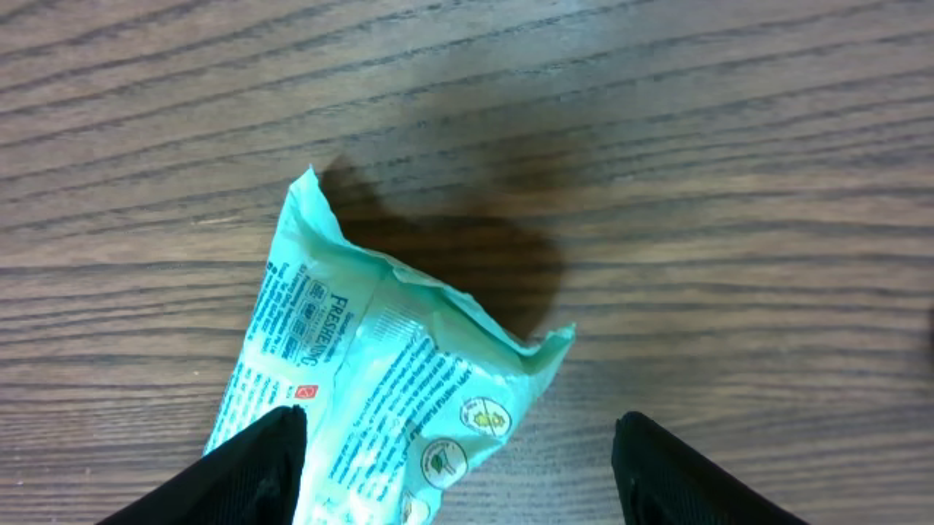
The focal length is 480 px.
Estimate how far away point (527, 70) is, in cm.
11.8
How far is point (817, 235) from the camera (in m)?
0.124
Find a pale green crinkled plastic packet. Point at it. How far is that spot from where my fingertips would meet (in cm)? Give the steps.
Where the fingertips would meet: at (461, 434), depth ≈ 9.5 cm
Pale green crinkled plastic packet: at (377, 349), depth ≈ 10.6 cm
Ahead = object depth − fingertip depth = 10.6 − 9.5 = 1.1 cm
Right of the fingertips ≈ -1.9 cm
Down from the fingertips ≈ -1.5 cm
Total distance = √(ahead² + right² + down²) = √(1.1² + (-1.9)² + (-1.5)²) = 2.7 cm
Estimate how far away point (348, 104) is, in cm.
12.4
